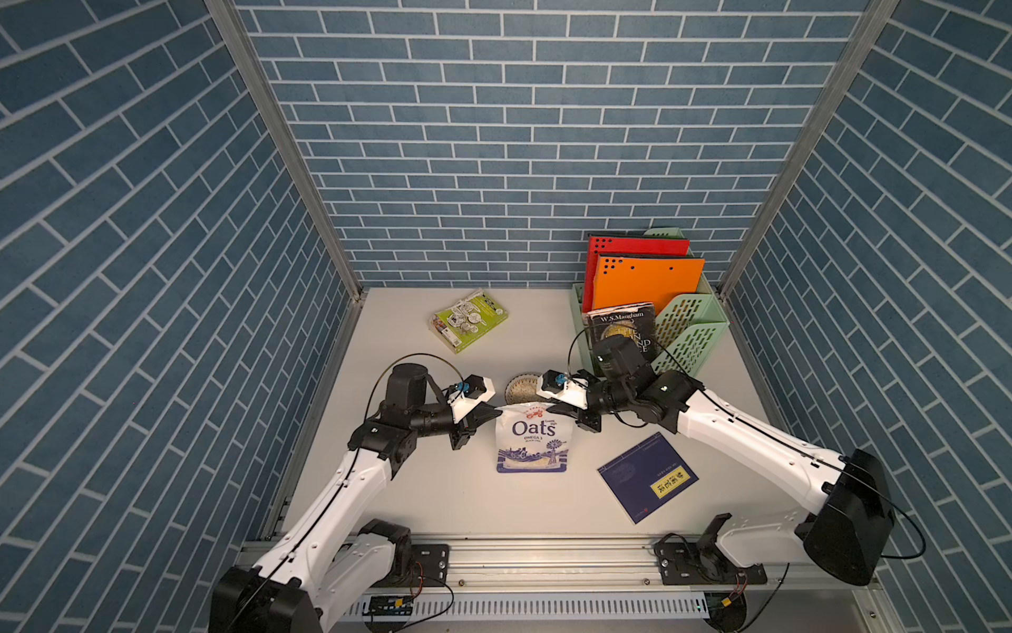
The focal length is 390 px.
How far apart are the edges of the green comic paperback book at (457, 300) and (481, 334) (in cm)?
13.2
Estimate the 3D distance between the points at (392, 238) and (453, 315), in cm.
28.3
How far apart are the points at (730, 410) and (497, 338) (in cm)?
70.3
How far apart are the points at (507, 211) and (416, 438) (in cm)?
66.1
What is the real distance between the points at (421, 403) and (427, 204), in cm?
60.2
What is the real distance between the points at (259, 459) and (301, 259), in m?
0.475
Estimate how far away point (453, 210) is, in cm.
105.0
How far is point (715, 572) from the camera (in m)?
0.660
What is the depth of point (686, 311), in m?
0.889
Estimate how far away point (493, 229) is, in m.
1.099
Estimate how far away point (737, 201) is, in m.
1.035
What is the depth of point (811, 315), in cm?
90.4
